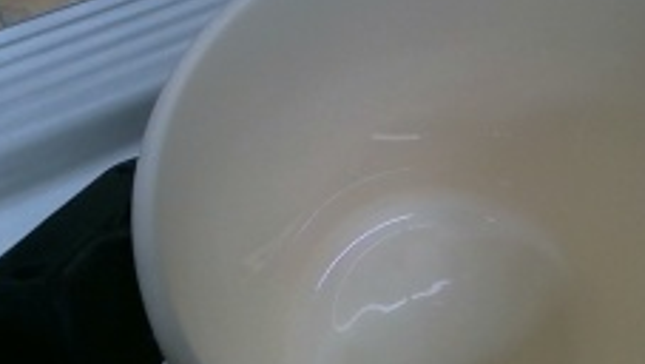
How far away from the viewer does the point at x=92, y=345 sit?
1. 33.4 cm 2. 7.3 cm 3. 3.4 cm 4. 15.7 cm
2.
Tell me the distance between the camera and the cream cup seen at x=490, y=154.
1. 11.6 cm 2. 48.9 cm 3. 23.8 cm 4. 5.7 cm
1.
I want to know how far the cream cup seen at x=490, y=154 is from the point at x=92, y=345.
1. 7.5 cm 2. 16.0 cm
1.
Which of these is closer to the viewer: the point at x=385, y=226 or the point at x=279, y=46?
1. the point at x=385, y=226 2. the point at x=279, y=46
2.
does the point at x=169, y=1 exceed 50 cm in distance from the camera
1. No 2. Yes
1.
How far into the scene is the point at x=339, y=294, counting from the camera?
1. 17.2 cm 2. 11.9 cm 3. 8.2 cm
2.
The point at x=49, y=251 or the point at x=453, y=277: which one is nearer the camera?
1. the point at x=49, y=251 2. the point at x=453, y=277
1.
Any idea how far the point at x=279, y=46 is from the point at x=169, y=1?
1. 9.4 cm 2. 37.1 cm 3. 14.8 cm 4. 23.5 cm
3.
